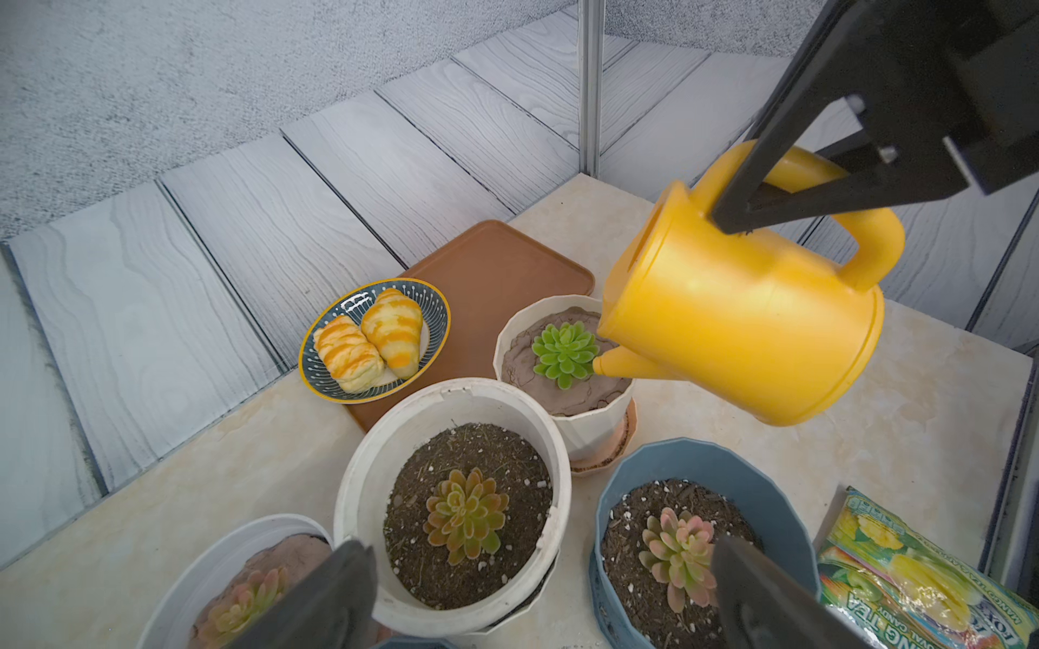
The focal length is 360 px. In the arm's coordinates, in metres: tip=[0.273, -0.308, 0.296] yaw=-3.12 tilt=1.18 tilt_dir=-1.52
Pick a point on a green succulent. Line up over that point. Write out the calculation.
Green succulent: at (563, 348)
Where the gripper would land: (558, 637)
Error right in the picture ≈ 0.019 m
Error up in the picture ≈ 0.188 m
Picture right, in the arm's axes = (cos(yaw), sin(yaw)) = (cos(-3.12), sin(-3.12)) = (-1.000, -0.022)
Picture up, in the arm's axes = (-sin(yaw), cos(yaw)) = (0.022, -1.000)
Move = error right · picture right + error up · picture up = 0.019 · (-1.000, -0.022) + 0.188 · (0.022, -1.000) = (-0.015, -0.188) m
Target = tip + move = (0.273, -0.308) + (-0.015, -0.188) = (0.258, -0.496) m
Length of the move = √((-0.015)² + (-0.188)²) = 0.189 m
Lined up before moving (within 0.02 m)? 0.189 ≥ 0.02, so no
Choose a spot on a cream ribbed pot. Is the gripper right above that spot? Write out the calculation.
Cream ribbed pot: at (585, 433)
Where the gripper would land: (558, 637)
Error right in the picture ≈ 0.033 m
Error up in the picture ≈ 0.128 m
Picture right, in the arm's axes = (cos(yaw), sin(yaw)) = (cos(-3.12), sin(-3.12)) = (-1.000, -0.022)
Picture up, in the arm's axes = (-sin(yaw), cos(yaw)) = (0.022, -1.000)
Move = error right · picture right + error up · picture up = 0.033 · (-1.000, -0.022) + 0.128 · (0.022, -1.000) = (-0.030, -0.129) m
Target = tip + move = (0.273, -0.308) + (-0.030, -0.129) = (0.243, -0.437) m
Length of the move = √((-0.030)² + (-0.129)²) = 0.132 m
Lined up (within 0.02 m)? 0.132 ≥ 0.02, so no
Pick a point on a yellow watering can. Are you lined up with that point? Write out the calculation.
Yellow watering can: at (747, 331)
Where the gripper would land: (558, 637)
Error right in the picture ≈ 0.104 m
Error up in the picture ≈ 0.097 m
Picture right, in the arm's axes = (cos(yaw), sin(yaw)) = (cos(-3.12), sin(-3.12)) = (-1.000, -0.022)
Picture up, in the arm's axes = (-sin(yaw), cos(yaw)) = (0.022, -1.000)
Move = error right · picture right + error up · picture up = 0.104 · (-1.000, -0.022) + 0.097 · (0.022, -1.000) = (-0.102, -0.099) m
Target = tip + move = (0.273, -0.308) + (-0.102, -0.099) = (0.171, -0.407) m
Length of the move = √((-0.102)² + (-0.099)²) = 0.142 m
Lined up (within 0.02 m)? 0.142 ≥ 0.02, so no
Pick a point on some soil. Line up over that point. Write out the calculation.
Soil: at (561, 399)
Where the gripper would land: (558, 637)
Error right in the picture ≈ 0.014 m
Error up in the picture ≈ 0.150 m
Picture right, in the arm's axes = (cos(yaw), sin(yaw)) = (cos(-3.12), sin(-3.12)) = (-1.000, -0.022)
Picture up, in the arm's axes = (-sin(yaw), cos(yaw)) = (0.022, -1.000)
Move = error right · picture right + error up · picture up = 0.014 · (-1.000, -0.022) + 0.150 · (0.022, -1.000) = (-0.011, -0.150) m
Target = tip + move = (0.273, -0.308) + (-0.011, -0.150) = (0.262, -0.458) m
Length of the move = √((-0.011)² + (-0.150)²) = 0.150 m
Lined up before moving (within 0.02 m)? 0.150 ≥ 0.02, so no
